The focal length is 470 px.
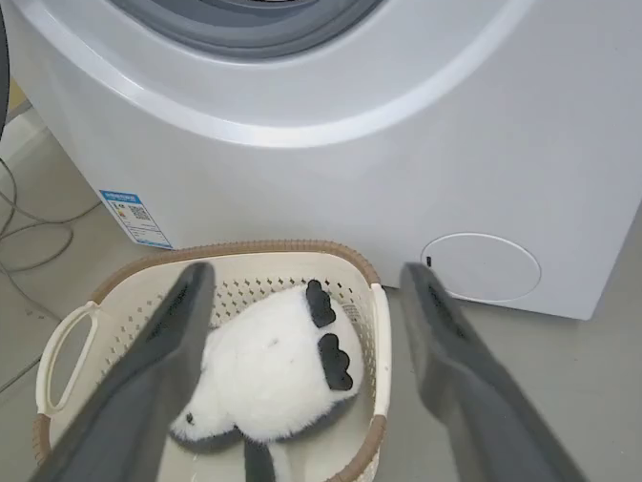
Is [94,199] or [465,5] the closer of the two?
[465,5]

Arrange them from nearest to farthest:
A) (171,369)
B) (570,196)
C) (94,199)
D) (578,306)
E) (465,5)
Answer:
(171,369), (465,5), (570,196), (578,306), (94,199)

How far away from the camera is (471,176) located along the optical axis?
400 millimetres

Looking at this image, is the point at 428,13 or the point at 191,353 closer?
the point at 191,353

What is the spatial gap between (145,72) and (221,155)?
0.357 ft

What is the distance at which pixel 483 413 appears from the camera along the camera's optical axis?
77 mm

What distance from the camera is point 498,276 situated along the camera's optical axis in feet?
1.59

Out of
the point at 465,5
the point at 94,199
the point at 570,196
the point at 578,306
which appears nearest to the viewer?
the point at 465,5

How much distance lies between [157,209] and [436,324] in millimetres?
572

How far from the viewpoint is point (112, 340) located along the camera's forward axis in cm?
48.8

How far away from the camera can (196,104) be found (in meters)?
0.47

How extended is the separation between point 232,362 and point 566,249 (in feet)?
1.05

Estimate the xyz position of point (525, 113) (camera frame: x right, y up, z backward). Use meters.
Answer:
(0.145, 0.091, -0.343)

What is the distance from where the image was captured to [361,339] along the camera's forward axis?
17.44 inches

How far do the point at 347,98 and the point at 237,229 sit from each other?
24.3 centimetres

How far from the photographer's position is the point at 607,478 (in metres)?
0.42

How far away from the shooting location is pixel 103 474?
61mm

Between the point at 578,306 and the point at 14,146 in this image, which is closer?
the point at 578,306

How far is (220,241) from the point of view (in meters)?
0.61

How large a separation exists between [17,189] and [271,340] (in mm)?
834

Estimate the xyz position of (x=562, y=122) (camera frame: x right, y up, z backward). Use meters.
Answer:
(0.170, 0.084, -0.339)

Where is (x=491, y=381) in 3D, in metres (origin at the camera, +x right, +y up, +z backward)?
(0.029, -0.024, -0.082)

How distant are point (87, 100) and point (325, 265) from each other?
31.0 cm
